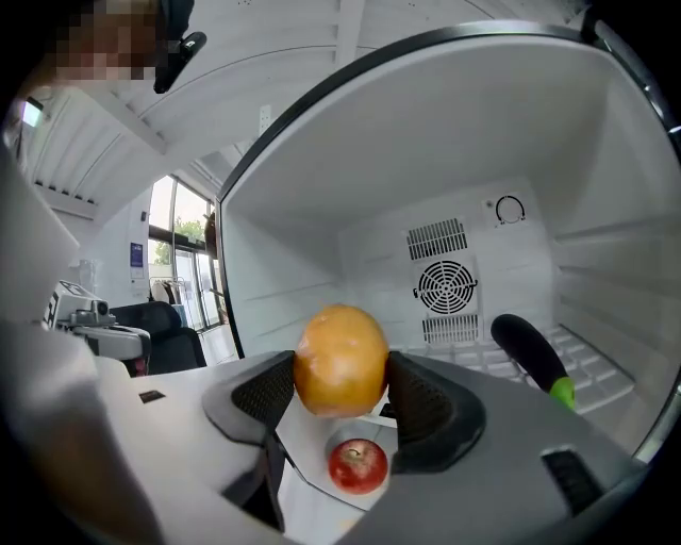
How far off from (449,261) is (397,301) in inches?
4.22

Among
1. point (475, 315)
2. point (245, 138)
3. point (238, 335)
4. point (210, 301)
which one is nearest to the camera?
point (238, 335)

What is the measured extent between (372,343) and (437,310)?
0.194m

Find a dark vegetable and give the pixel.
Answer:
(529, 354)

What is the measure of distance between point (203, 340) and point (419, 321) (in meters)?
4.904

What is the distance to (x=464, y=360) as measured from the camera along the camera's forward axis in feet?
0.546

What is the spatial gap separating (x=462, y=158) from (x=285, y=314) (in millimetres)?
268

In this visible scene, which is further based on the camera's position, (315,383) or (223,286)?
(223,286)

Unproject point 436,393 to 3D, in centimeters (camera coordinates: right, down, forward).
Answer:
(3.6, 4.6, 4.7)

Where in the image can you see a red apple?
[358,465]

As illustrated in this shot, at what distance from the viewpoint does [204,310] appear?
366.2 cm

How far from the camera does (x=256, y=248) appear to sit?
0.563 feet

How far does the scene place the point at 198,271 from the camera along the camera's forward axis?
372.3 centimetres

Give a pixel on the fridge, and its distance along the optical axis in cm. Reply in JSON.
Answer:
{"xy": [458, 148], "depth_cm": 10.8}

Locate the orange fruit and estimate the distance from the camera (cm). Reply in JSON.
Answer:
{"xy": [341, 359], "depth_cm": 8.0}

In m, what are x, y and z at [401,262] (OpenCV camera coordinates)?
(0.099, -0.017, 0.257)

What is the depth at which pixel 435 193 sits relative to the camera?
0.662ft

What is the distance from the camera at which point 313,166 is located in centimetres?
12.4

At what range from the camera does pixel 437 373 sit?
0.056m

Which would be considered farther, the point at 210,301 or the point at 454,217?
the point at 210,301

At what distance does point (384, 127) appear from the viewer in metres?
0.089
